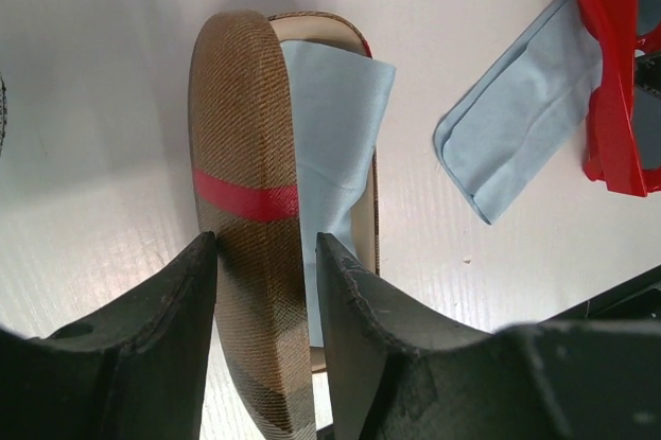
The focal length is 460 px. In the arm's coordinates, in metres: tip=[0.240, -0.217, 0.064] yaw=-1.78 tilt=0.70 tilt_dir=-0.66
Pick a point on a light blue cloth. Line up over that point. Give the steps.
Light blue cloth: pixel (520, 113)
Where the gripper would land: (265, 242)
Error right in the image ≈ 0.163 m
Error up in the image ≈ 0.031 m
Image right, in the arm's axes = (cos(yaw), sin(yaw)) = (cos(-1.78), sin(-1.78)) = (-0.208, -0.978)
Image up, in the arm's axes = (-sin(yaw), cos(yaw)) = (0.978, -0.208)
Move = error right × image right + error up × image up = 0.163 × (-0.208, -0.978) + 0.031 × (0.978, -0.208) = (-0.004, -0.166) m
New position = tip + move = (0.240, -0.217) + (-0.004, -0.166) = (0.236, -0.383) m
Distance to move = √((-0.004)² + (-0.166)²) = 0.166 m
Lined up before the move (within 0.02 m)? 0.166 ≥ 0.02, so no
